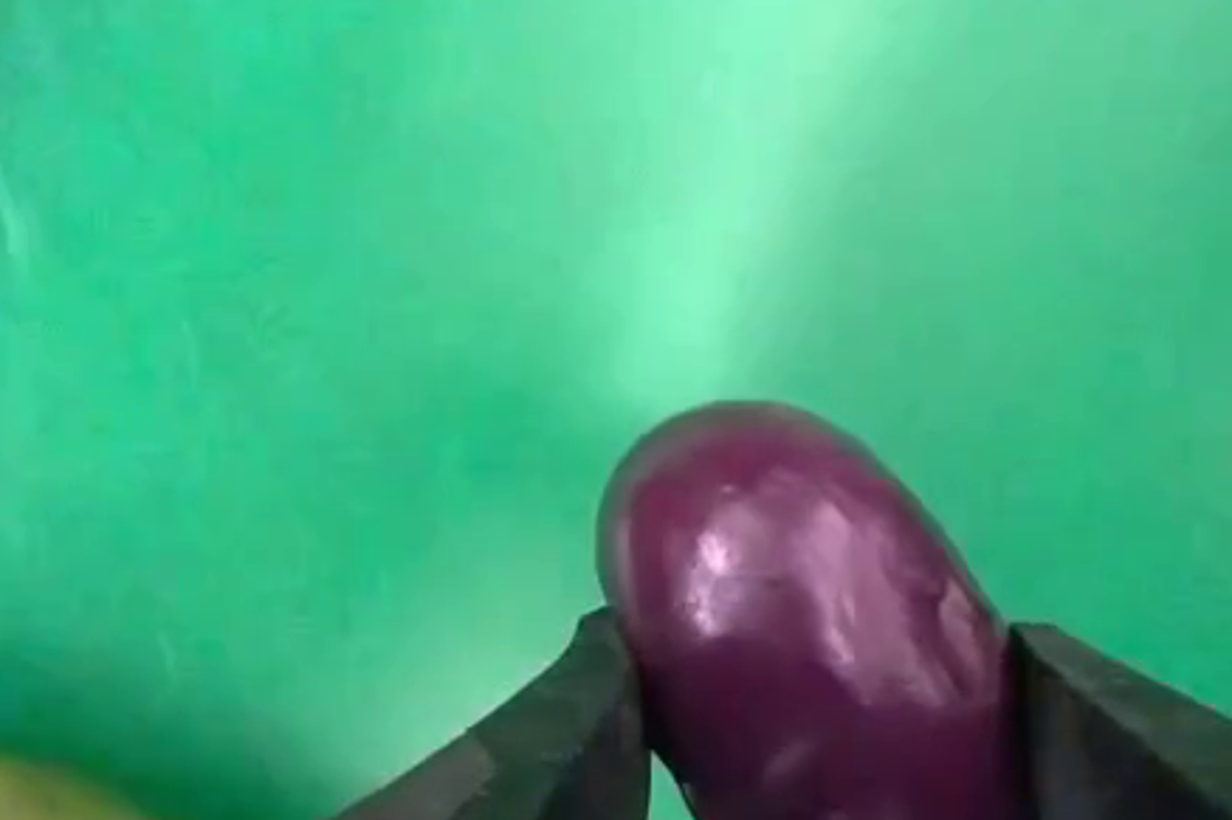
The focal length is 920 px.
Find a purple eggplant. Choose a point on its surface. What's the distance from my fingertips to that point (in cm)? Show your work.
Where the fingertips would meet: at (834, 659), depth ~ 11.0 cm
Purple eggplant: at (813, 632), depth ~ 8.7 cm
Ahead = object depth - fingertip depth = 8.7 - 11.0 = -2.3 cm
Right of the fingertips ~ -0.4 cm
Down from the fingertips ~ -0.6 cm
Total distance = sqrt(ahead**2 + right**2 + down**2) = sqrt((-2.3)**2 + (-0.4)**2 + (-0.6)**2) = 2.4 cm
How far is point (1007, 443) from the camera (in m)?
0.22
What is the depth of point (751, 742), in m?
0.09
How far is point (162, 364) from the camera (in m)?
0.18
